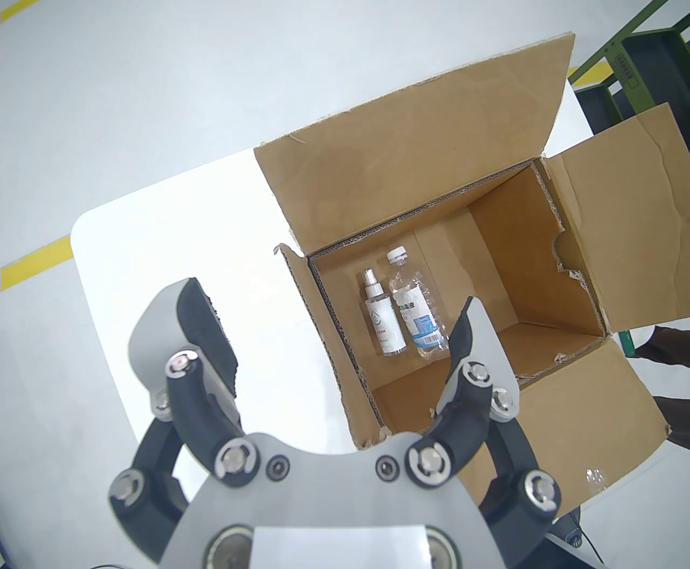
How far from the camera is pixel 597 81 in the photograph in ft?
3.449

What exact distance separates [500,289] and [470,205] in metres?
0.156

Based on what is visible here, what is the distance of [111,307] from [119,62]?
1.324m

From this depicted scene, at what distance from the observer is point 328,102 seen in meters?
1.072

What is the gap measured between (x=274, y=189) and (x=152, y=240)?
13.29 inches

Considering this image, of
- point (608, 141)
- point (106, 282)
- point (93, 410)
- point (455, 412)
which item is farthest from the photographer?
point (93, 410)

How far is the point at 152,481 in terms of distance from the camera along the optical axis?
0.225 ft

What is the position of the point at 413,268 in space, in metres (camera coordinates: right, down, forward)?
(0.134, -0.034, 0.445)

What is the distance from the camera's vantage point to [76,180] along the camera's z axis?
1.003 metres

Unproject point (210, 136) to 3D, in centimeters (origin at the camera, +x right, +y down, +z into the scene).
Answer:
(-52.0, -62.9, 103.9)

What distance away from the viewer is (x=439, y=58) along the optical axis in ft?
3.640

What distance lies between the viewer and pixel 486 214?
1.347ft

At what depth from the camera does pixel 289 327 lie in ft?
1.427

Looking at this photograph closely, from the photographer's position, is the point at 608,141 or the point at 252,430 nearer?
the point at 608,141

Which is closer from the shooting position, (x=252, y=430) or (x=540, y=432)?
(x=540, y=432)

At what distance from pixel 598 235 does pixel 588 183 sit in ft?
0.196

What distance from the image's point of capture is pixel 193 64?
1.044m

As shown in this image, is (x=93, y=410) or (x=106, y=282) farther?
(x=93, y=410)

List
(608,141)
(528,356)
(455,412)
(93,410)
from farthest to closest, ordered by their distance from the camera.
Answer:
(93,410), (528,356), (608,141), (455,412)

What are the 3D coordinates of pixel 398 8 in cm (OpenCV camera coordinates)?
(29.1, -130.6, 111.0)

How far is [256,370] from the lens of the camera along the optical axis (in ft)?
1.418

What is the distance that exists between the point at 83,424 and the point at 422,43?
2217mm

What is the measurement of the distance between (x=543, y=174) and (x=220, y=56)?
4.512 ft
